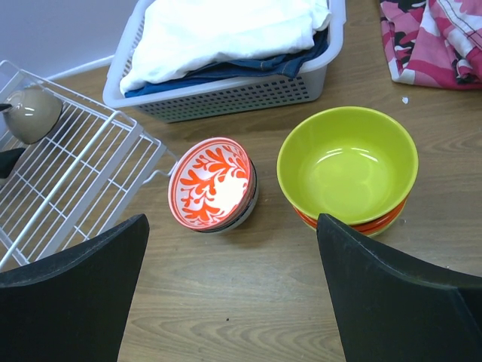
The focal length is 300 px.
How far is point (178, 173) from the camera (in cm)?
37.6
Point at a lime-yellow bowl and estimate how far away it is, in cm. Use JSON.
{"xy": [349, 160], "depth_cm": 28.8}
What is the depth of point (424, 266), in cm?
8.0
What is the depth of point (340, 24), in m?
0.331
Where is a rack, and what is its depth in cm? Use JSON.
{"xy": [72, 182], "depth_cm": 54.8}
